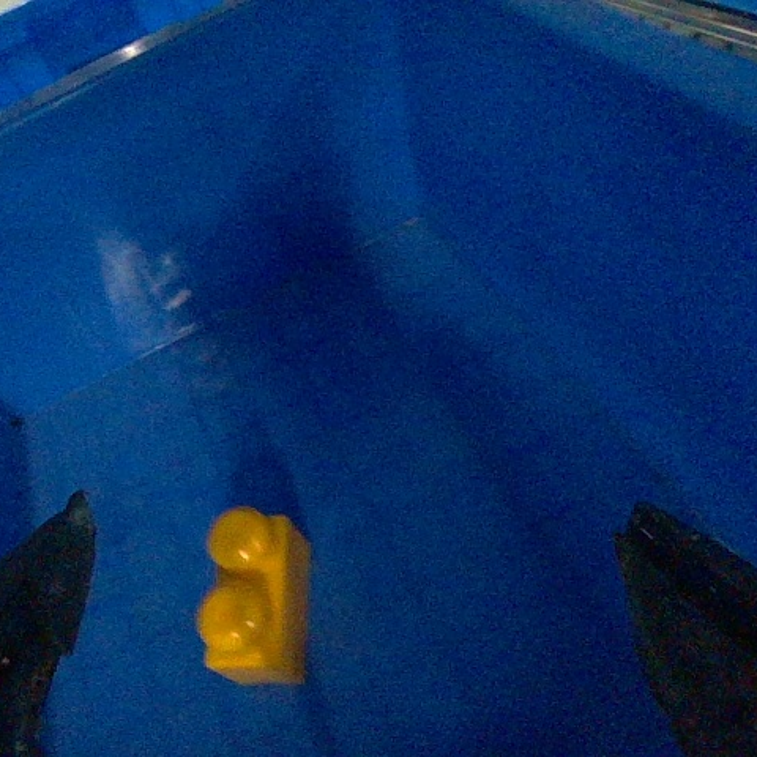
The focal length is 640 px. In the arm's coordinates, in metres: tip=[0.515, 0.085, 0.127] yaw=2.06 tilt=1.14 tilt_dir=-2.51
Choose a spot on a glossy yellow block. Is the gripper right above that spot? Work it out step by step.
Glossy yellow block: pixel (254, 614)
Going straight down, the gripper lands at: (463, 697)
Error right in the picture ≈ -0.069 m
Error up in the picture ≈ 0.026 m
Picture right, in the arm's axes = (cos(yaw), sin(yaw)) = (cos(2.06), sin(2.06)) = (-0.470, 0.883)
Picture up, in the arm's axes = (-sin(yaw), cos(yaw)) = (-0.883, -0.470)
Move = error right * picture right + error up * picture up = -0.069 * (-0.470, 0.883) + 0.026 * (-0.883, -0.470) = (0.009, -0.073) m
Target = tip + move = (0.515, 0.085) + (0.009, -0.073) = (0.524, 0.012) m
Length of the move = sqrt(0.009^2 + (-0.073)^2) = 0.074 m
Lined up (within 0.02 m)? 0.074 >= 0.02, so no
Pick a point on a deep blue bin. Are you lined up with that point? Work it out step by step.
Deep blue bin: pixel (415, 276)
Going straight down, the gripper lands at: (463, 697)
Error right in the picture ≈ 0.007 m (measured parallel to the ground, though from here the point appears left of the landing spot)
Error up in the picture ≈ 0.237 m
Picture right, in the arm's axes = (cos(yaw), sin(yaw)) = (cos(2.06), sin(2.06)) = (-0.470, 0.883)
Picture up, in the arm's axes = (-sin(yaw), cos(yaw)) = (-0.883, -0.470)
Move = error right * picture right + error up * picture up = 0.007 * (-0.470, 0.883) + 0.237 * (-0.883, -0.470) = (-0.213, -0.105) m
Target = tip + move = (0.515, 0.085) + (-0.213, -0.105) = (0.302, -0.020) m
Length of the move = sqrt((-0.213)^2 + (-0.105)^2) = 0.237 m
Lined up (within 0.02 m)? 0.237 >= 0.02, so no
